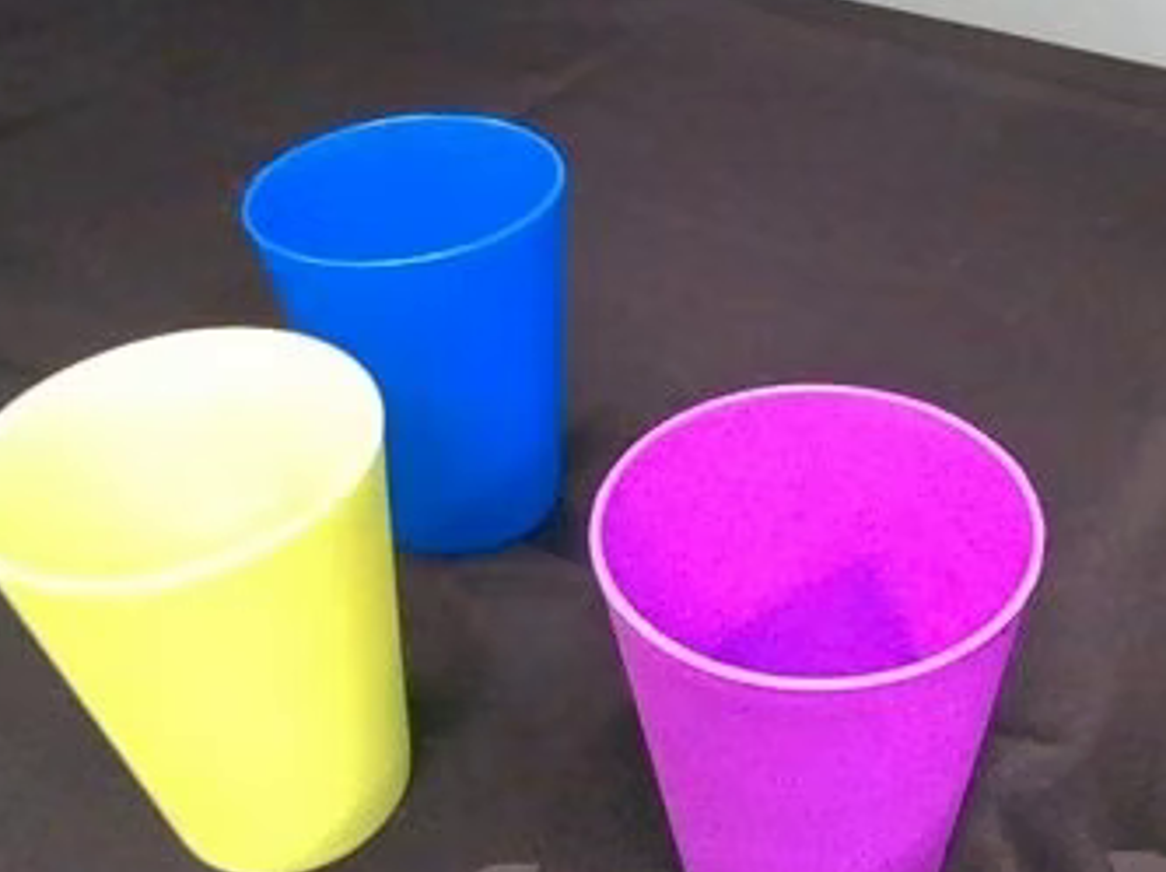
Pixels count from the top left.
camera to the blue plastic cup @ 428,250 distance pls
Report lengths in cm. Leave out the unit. 31.4
